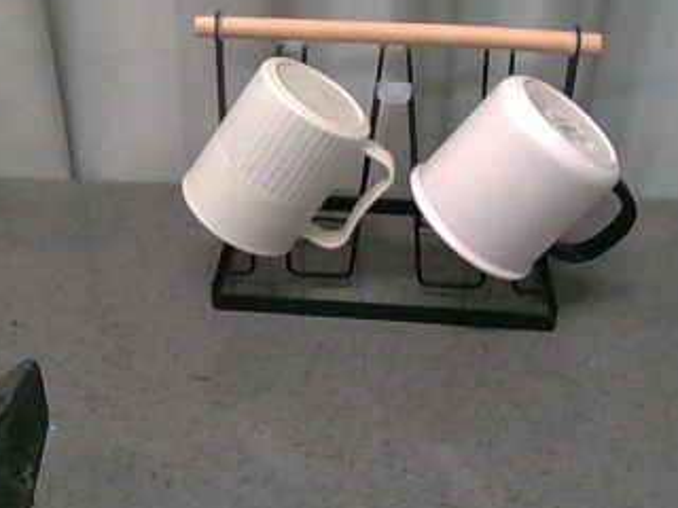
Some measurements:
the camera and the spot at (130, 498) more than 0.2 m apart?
yes
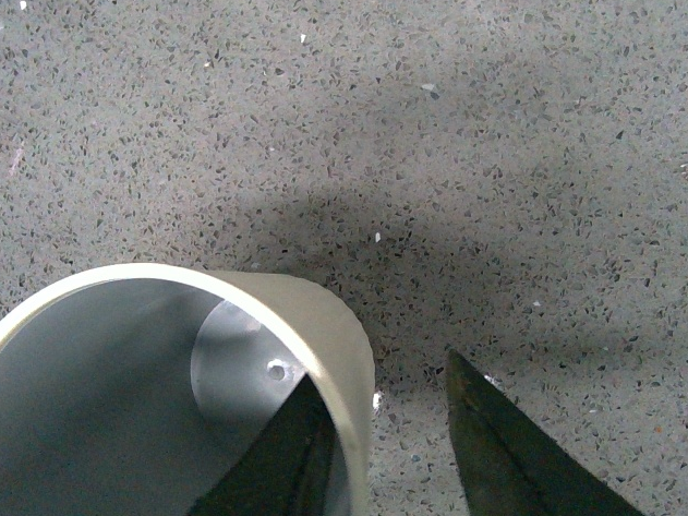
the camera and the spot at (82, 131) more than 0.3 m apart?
no
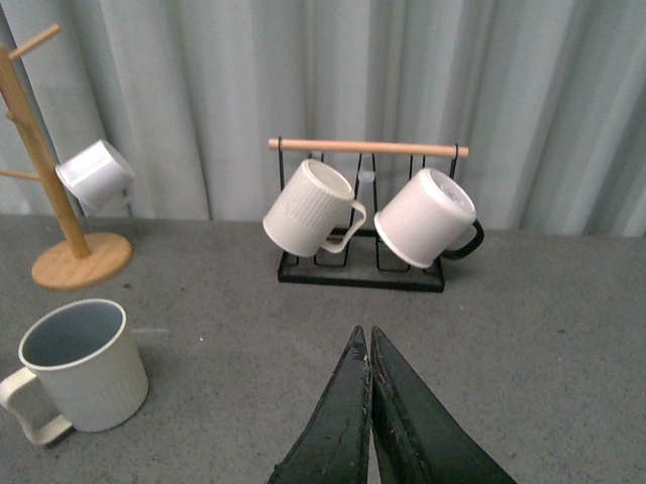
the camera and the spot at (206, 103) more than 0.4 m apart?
yes
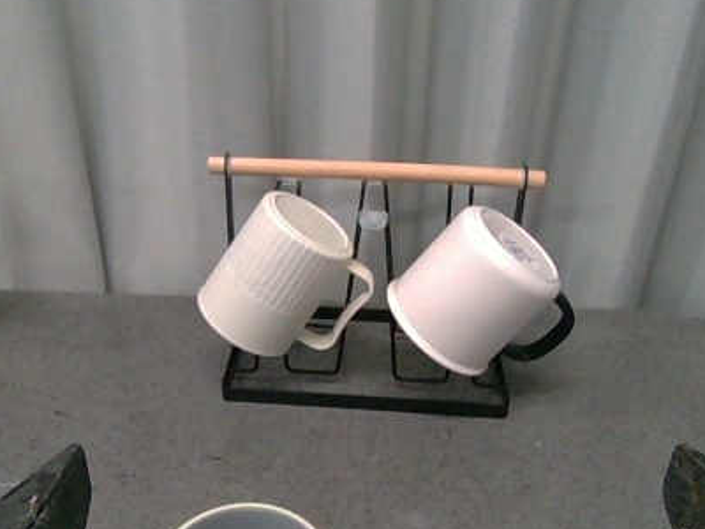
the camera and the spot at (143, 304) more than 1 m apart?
no
